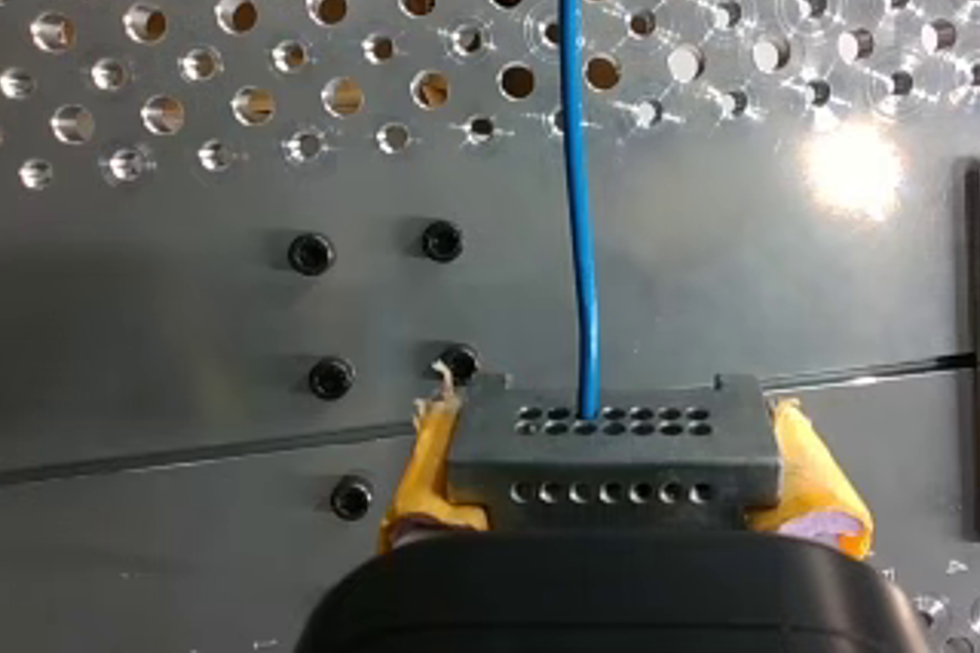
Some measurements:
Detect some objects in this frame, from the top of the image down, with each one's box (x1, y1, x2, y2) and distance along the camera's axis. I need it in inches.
black bolt: [420, 221, 462, 264], 8.6 in
black bolt: [288, 233, 337, 276], 8.5 in
black bolt: [438, 343, 481, 386], 8.9 in
black bolt: [309, 359, 355, 402], 8.7 in
black metal plate: [447, 377, 781, 530], 4.3 in
black bolt: [331, 475, 374, 521], 9.0 in

